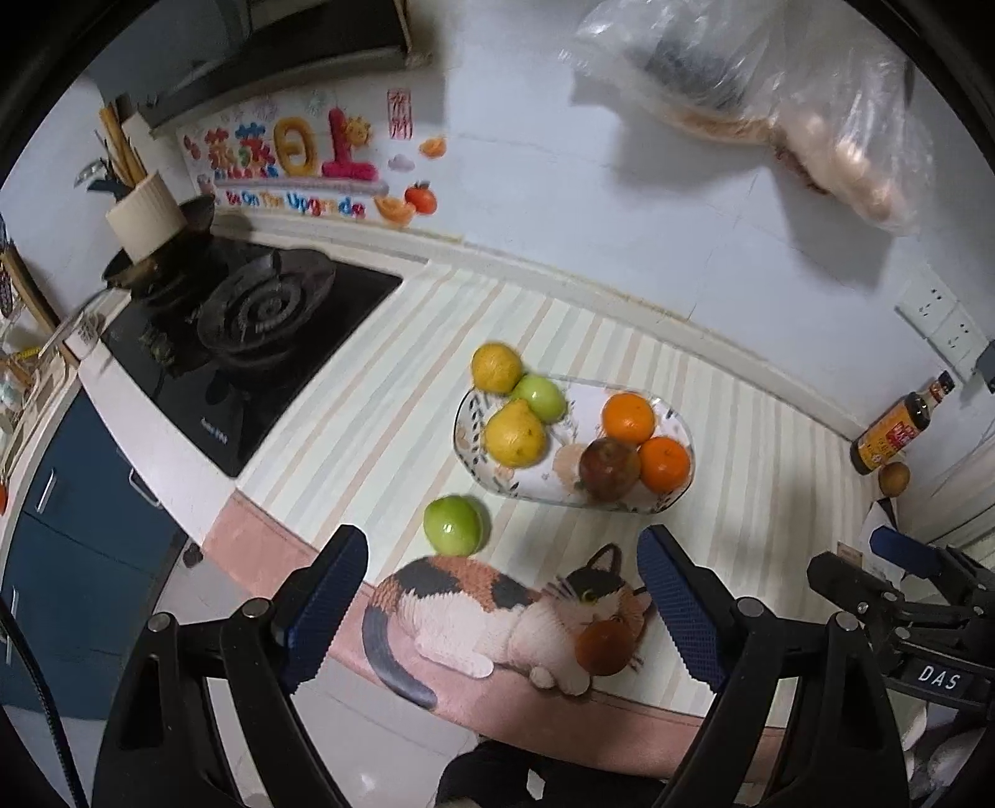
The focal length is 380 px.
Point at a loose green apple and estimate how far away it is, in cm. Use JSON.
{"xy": [453, 524], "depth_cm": 32.6}
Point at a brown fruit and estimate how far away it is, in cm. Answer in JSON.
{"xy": [606, 647], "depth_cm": 27.4}
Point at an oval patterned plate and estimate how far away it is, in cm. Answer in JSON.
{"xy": [681, 429], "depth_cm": 41.8}
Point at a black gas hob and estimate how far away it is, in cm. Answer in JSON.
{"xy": [249, 335], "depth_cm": 46.2}
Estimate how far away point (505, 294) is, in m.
0.556
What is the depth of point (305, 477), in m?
0.389
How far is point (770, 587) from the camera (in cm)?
34.1
